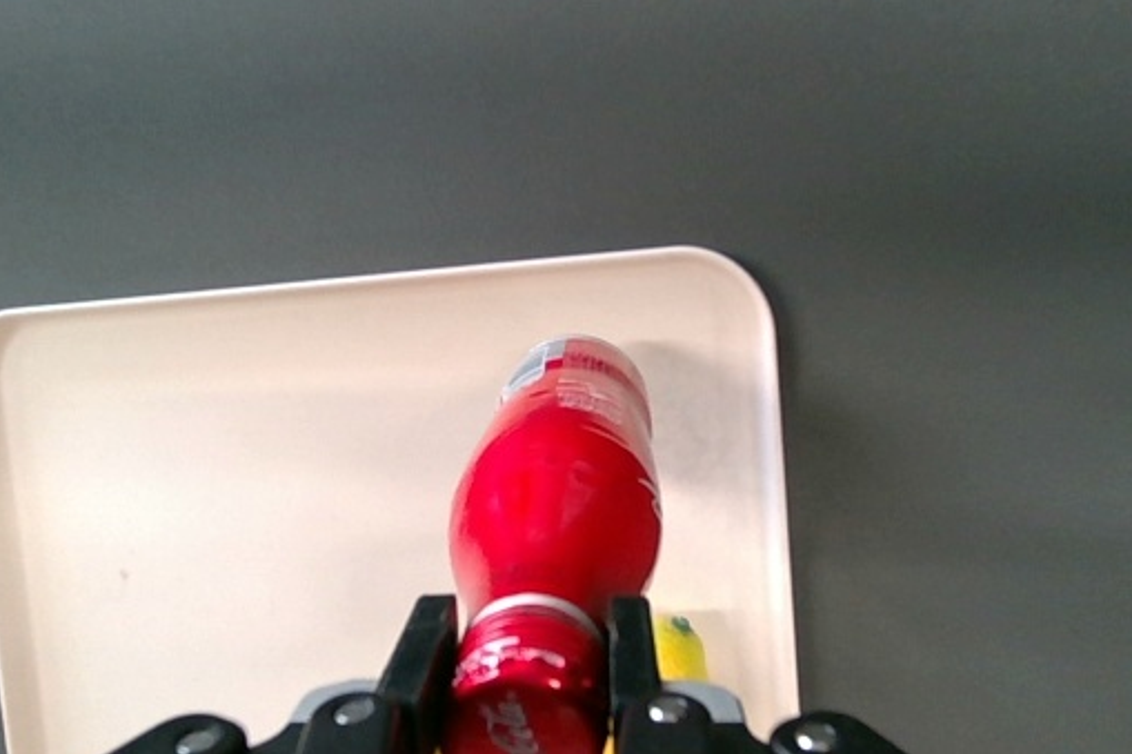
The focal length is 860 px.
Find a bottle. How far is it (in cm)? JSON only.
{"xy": [557, 494], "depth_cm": 16.6}
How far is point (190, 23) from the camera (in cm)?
37.0
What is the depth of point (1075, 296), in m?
0.30
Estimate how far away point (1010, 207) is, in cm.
30.6
